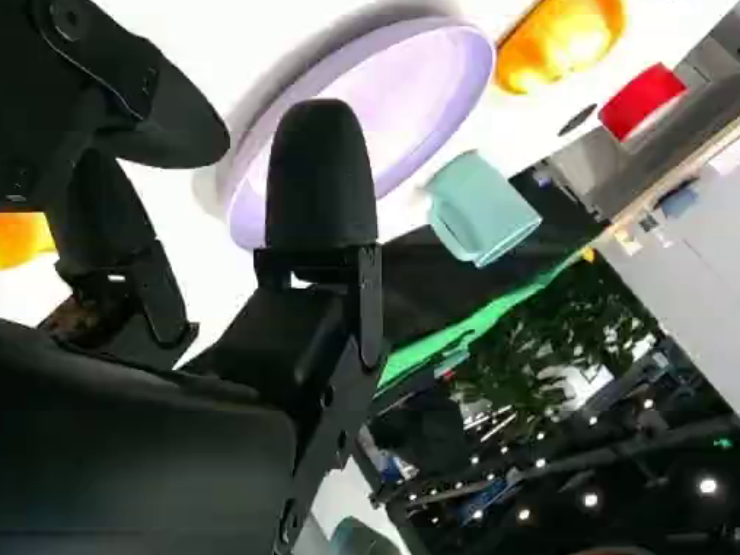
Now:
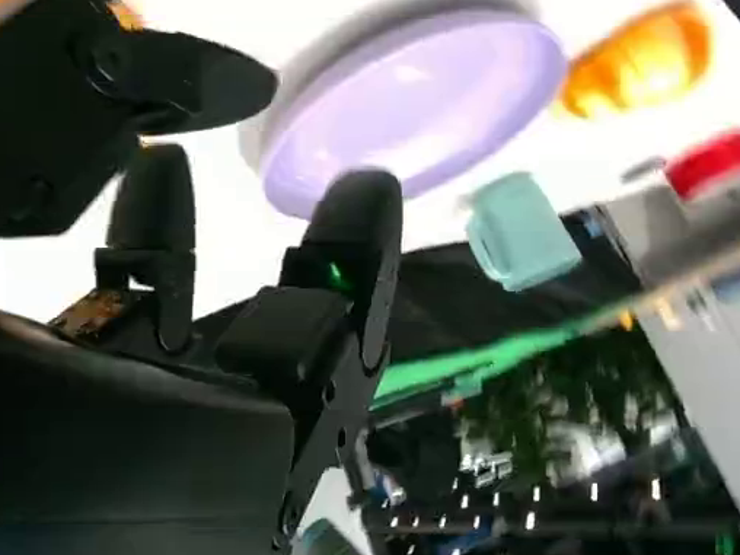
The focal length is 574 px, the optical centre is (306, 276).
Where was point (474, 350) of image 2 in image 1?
[457, 323]
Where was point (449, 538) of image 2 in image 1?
[468, 498]
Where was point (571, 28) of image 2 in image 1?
[492, 16]
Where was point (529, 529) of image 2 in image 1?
[540, 468]
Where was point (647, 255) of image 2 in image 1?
[595, 190]
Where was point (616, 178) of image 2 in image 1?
[557, 133]
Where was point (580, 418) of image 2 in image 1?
[565, 354]
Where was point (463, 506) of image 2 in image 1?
[474, 462]
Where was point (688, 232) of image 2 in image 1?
[627, 162]
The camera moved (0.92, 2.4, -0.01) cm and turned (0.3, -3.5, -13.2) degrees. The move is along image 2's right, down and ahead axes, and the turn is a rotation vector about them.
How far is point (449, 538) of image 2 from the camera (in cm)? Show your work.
Same point in image 1: (468, 498)
Lens distortion: small
Without the rotation = (468, 498) rotated by (-0.3, 3.5, 13.2) degrees = (450, 541)
Shift in y = 541 − 538 = 3 px, too small to triangulate
Depth ≈ 441.0 cm
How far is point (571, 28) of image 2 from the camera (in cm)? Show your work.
Same point in image 1: (492, 16)
Lens distortion: small
Without the rotation = (492, 16) rotated by (-0.3, 3.5, 13.2) degrees = (587, 68)
Shift in y = 68 − 28 = 40 px
Pixels from centre = 68 − 276 = -208 px
Depth = (focal length × move down − pixels from centre × move ahead) ÷ shift = (574 × 2.4 − (-208) × (-0.01)) ÷ 40 = (1377.6 − 2.08) ÷ 40 = 1375.52 ÷ 40 = 34.4 cm
